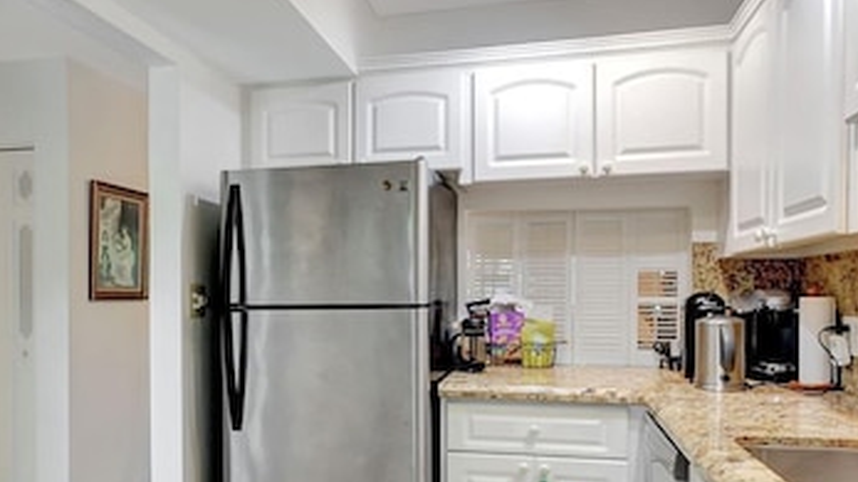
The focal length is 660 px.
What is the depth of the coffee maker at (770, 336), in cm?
247.1
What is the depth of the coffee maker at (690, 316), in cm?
246.7
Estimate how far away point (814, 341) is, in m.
2.281
